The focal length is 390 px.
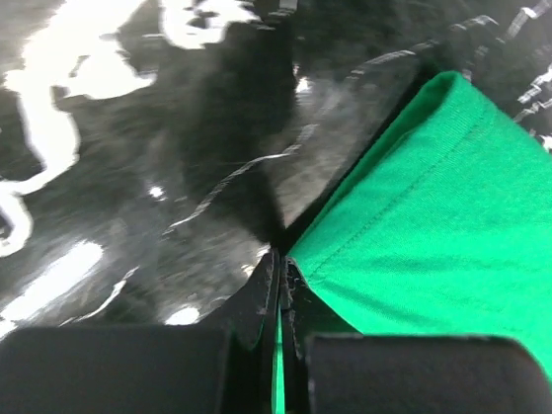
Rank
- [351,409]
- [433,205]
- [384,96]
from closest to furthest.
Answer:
1. [351,409]
2. [384,96]
3. [433,205]

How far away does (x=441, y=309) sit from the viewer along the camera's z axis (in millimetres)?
175

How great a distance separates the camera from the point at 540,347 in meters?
0.198

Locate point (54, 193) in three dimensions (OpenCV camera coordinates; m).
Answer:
(-0.076, -0.005, 0.134)

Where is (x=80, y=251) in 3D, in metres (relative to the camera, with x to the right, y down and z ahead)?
(-0.075, 0.017, 0.148)

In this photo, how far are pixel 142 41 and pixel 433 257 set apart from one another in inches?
5.32

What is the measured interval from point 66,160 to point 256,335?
0.094m

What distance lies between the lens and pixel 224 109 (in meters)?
0.125

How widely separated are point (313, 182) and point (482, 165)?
6.4cm

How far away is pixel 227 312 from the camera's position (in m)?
0.089

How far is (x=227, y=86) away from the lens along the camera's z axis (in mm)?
121

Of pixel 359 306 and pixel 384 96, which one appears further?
pixel 359 306

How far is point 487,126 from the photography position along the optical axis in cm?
13.4

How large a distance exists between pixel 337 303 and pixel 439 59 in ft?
0.333

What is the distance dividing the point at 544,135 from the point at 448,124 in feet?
0.138

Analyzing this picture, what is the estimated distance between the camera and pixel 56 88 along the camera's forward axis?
0.116 m

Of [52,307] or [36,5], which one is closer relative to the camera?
[36,5]

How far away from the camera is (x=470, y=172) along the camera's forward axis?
144mm

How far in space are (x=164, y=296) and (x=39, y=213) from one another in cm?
5.8

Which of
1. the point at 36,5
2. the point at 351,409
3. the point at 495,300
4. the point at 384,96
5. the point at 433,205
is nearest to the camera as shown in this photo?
the point at 351,409

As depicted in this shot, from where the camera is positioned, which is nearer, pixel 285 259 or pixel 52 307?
pixel 285 259

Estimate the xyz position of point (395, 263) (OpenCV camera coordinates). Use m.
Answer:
(0.050, 0.024, 0.159)

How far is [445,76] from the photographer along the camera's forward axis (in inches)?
4.92
